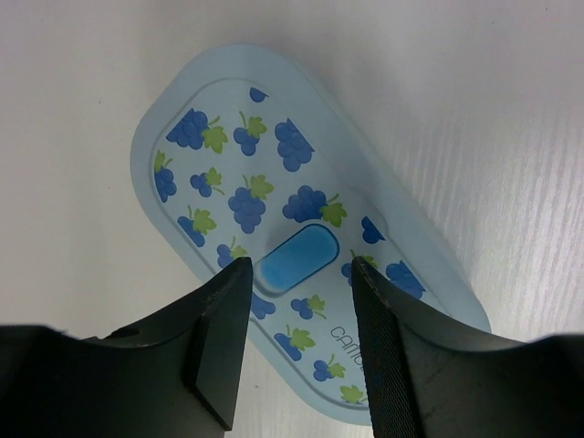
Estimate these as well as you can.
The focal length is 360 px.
Query: Find the depth of the surface at (553, 238). (in centimeters)
Result: around 17.1 centimetres
Query: Check whether the distance from the camera to the surface at (235, 187) is below 7 centimetres.
Result: no
Query: Less than 3 centimetres between the lens and the surface at (423, 361)?
Result: no
Query: Is the surface at (245, 61) farther from the camera than the surface at (189, 322)?
Result: yes
Query: Estimate the distance between the camera and the surface at (462, 286). (in centimeters)
Result: around 14.5 centimetres
